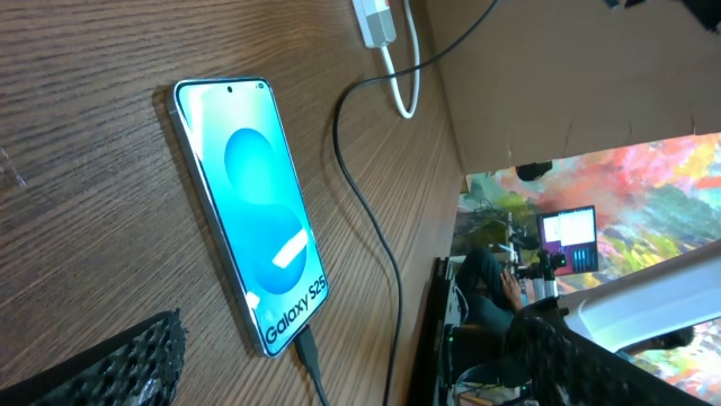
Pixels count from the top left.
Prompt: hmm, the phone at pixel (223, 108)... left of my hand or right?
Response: left

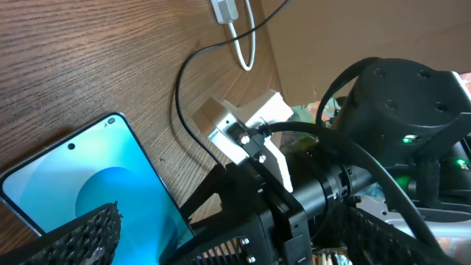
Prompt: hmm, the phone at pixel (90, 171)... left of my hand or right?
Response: left

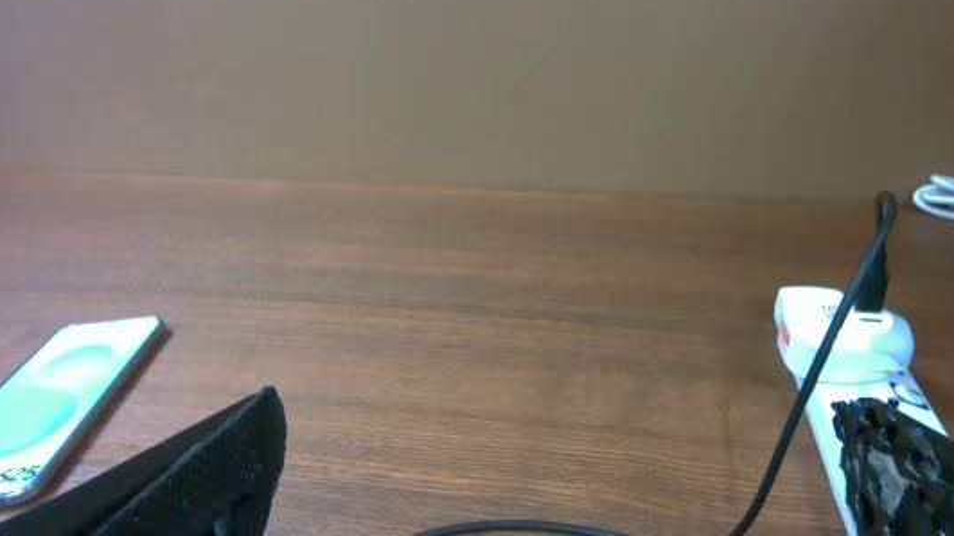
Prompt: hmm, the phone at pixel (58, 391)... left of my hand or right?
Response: left

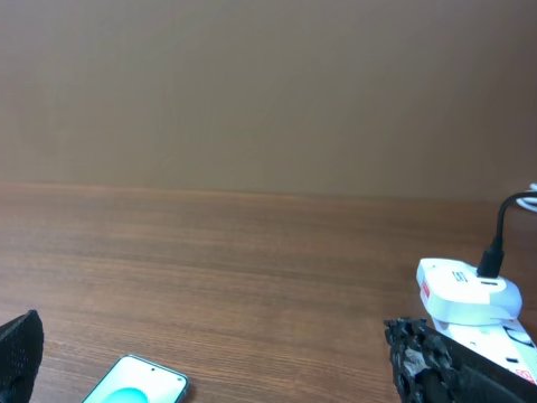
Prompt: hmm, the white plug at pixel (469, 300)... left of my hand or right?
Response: right

